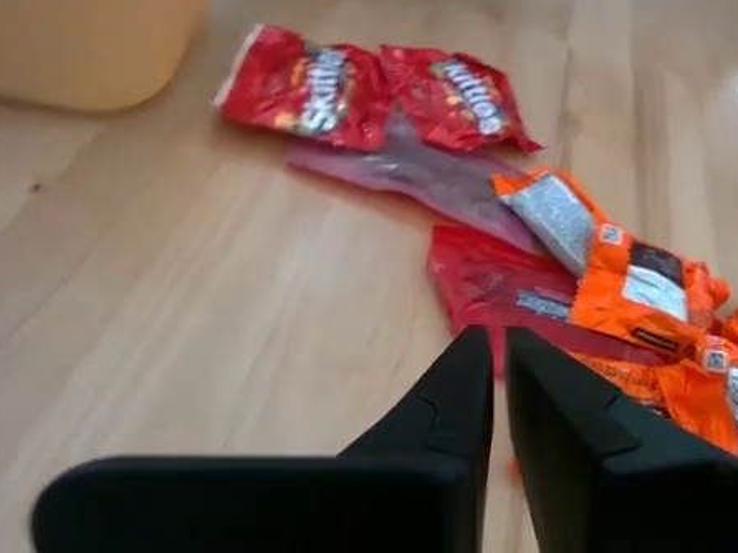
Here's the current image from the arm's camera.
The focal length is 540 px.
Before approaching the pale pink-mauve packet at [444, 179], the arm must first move 1 cm to the left and 1 cm up.
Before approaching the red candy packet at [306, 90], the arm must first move 7 cm to the left and 5 cm up.
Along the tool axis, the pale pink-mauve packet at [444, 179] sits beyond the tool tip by 14 cm.
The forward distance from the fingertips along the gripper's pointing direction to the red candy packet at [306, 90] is 15 cm.
